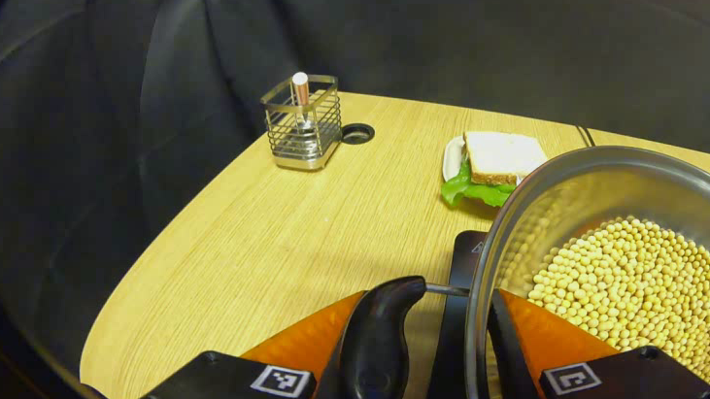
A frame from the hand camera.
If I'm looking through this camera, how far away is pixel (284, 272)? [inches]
11.6
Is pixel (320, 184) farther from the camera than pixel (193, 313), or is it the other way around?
pixel (320, 184)
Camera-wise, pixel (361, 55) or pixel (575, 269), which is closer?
pixel (575, 269)
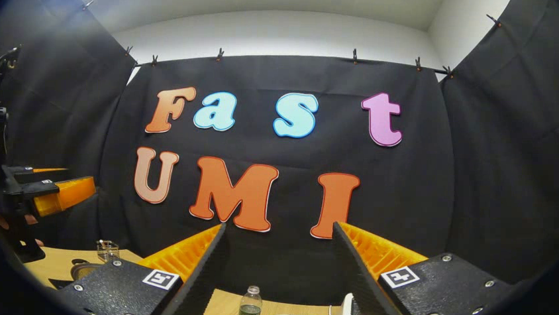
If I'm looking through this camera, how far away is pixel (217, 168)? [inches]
33.0
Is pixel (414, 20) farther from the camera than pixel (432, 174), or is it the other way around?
pixel (414, 20)
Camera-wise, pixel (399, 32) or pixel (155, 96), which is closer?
pixel (155, 96)
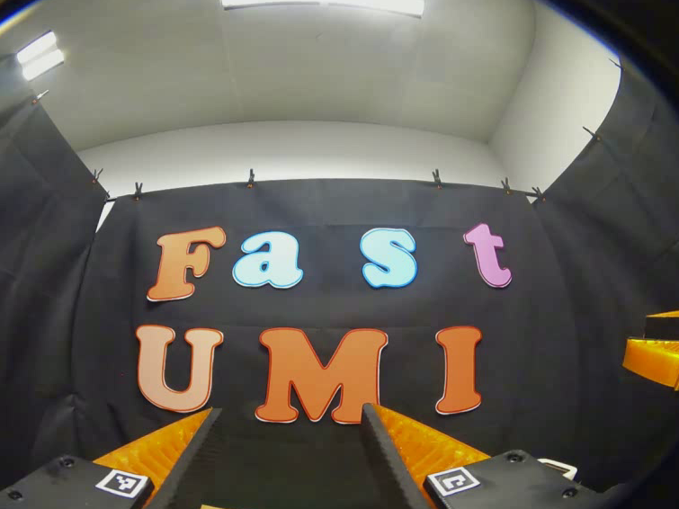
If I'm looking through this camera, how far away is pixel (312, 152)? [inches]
89.8
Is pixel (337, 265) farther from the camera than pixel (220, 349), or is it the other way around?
pixel (337, 265)
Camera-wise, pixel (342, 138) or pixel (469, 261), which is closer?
pixel (469, 261)
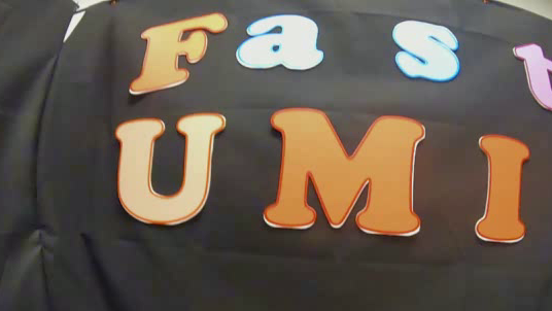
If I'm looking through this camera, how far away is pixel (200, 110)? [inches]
32.0
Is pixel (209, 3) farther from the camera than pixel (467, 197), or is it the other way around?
pixel (209, 3)
